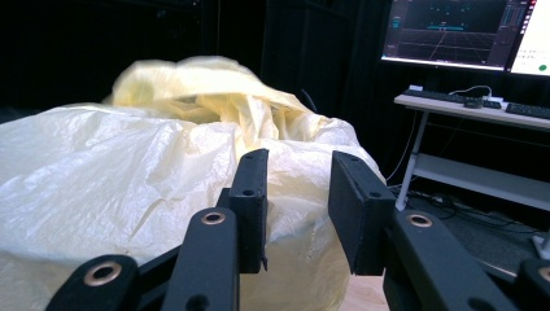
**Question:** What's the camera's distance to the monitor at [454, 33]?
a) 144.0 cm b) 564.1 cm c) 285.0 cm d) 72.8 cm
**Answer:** a

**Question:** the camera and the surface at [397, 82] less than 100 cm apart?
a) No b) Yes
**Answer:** a

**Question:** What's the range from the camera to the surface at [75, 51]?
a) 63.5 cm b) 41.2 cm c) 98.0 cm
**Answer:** c

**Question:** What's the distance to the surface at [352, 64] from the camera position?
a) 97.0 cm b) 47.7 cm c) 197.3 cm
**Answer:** c

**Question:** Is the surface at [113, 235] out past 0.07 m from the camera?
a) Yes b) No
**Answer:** a

